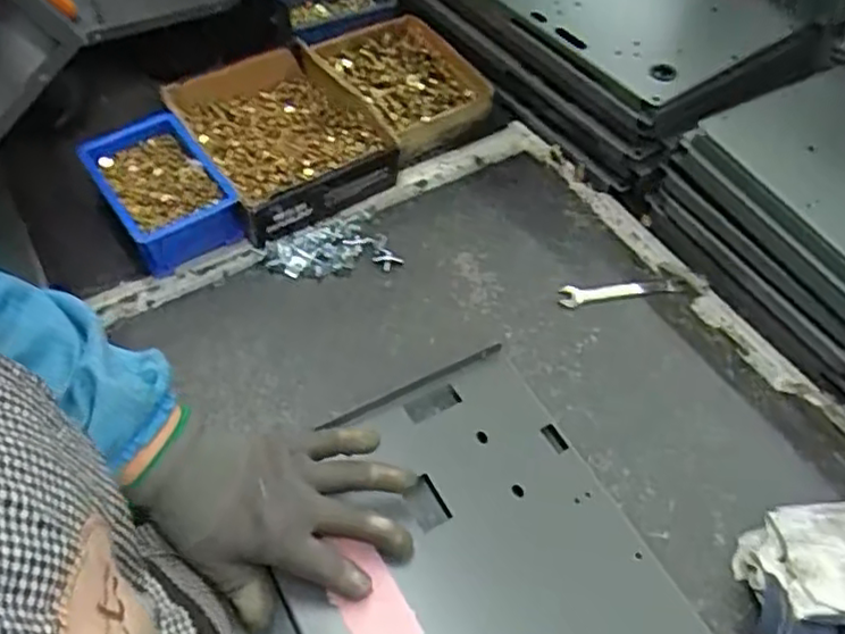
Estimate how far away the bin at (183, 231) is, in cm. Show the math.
Edges: (125, 127), (203, 254)
Real span across the line of sight ~ 14.3 cm
Span in pixels = sqrt((203 - 125)**2 + (254 - 127)**2) = 149 px
Focal length ~ 740 px
Depth = focal length * real span / span in pixels = 740 * 14.3 / 149 = 71.0 cm
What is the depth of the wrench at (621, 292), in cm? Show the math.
Edges: (560, 297), (685, 289)
Real span across the line of sight ~ 11.3 cm
Span in pixels = sqrt((685 - 560)**2 + (297 - 289)**2) = 125 px
Depth = focal length * real span / span in pixels = 740 * 11.3 / 125 = 66.9 cm
